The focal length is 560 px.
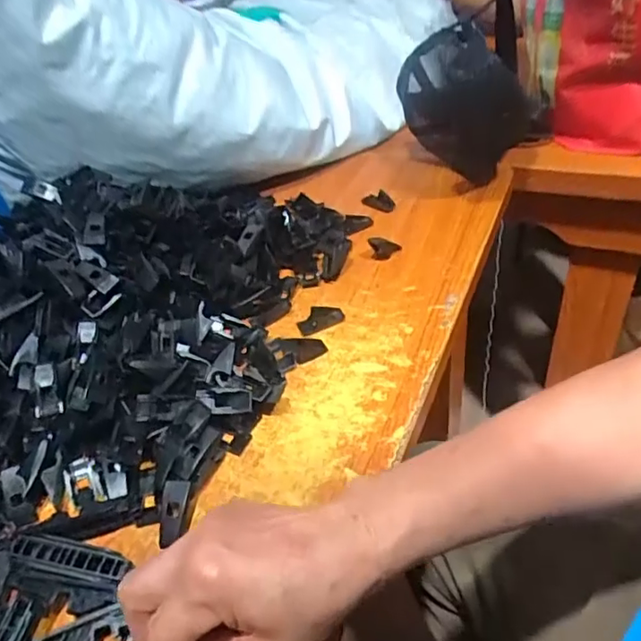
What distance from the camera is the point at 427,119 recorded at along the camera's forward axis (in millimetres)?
655

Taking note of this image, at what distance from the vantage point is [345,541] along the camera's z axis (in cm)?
27.0

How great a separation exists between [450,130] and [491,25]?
0.471 m

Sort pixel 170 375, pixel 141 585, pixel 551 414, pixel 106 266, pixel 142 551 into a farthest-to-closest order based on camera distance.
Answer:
pixel 106 266
pixel 170 375
pixel 142 551
pixel 551 414
pixel 141 585

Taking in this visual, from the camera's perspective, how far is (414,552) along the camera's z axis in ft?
0.881

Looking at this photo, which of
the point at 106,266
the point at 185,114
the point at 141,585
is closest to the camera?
the point at 141,585

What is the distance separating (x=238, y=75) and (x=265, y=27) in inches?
8.30

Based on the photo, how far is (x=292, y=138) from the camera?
0.639m

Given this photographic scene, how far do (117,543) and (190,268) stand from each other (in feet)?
0.790

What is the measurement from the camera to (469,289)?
1.682ft

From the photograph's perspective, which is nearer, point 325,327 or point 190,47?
point 325,327

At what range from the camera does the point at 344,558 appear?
0.869 feet

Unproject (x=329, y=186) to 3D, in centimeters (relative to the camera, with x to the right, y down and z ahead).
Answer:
(1.1, -16.3, 67.6)

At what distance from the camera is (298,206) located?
23.00 inches

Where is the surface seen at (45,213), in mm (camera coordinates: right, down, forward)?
(-245, -95, 495)

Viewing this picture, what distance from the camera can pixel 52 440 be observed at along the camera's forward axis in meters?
0.405

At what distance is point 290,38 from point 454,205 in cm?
36.7

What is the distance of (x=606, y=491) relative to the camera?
0.294m

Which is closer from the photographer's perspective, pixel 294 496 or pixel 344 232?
pixel 294 496

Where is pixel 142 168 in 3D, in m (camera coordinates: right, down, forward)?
(-0.182, -0.155, 0.569)

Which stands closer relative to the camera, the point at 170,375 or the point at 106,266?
the point at 170,375

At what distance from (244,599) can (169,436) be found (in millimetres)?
166

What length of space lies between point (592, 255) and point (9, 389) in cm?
68.8
